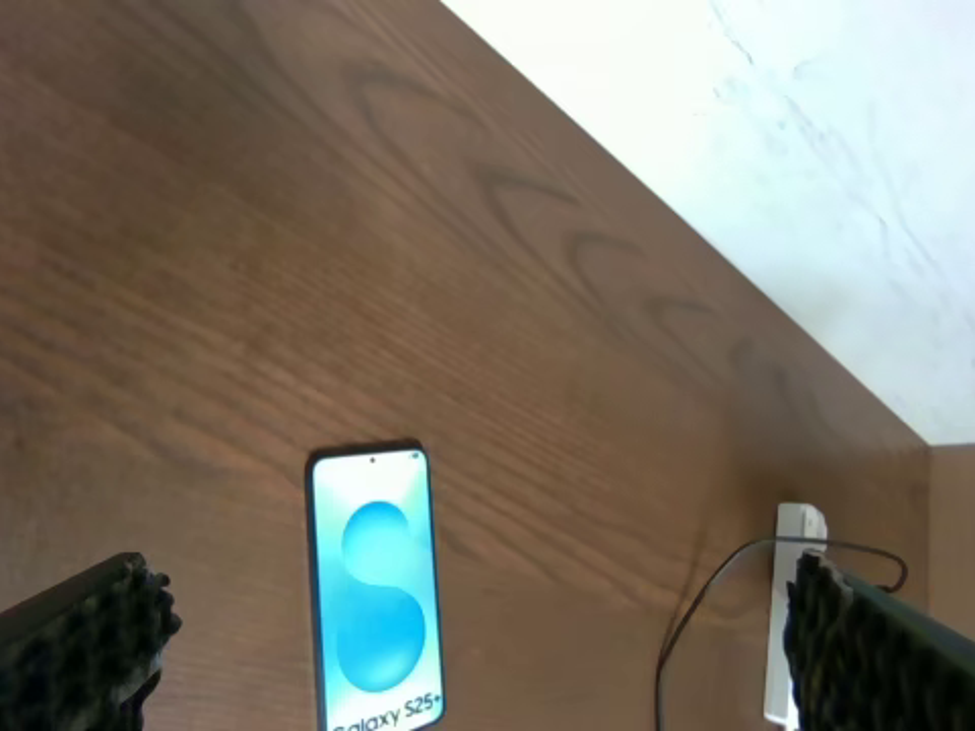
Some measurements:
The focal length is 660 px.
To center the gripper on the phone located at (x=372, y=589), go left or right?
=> left
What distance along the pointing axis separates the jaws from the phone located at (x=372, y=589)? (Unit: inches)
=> 8 inches
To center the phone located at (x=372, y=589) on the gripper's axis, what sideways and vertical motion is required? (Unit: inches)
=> 2 inches left, 8 inches down
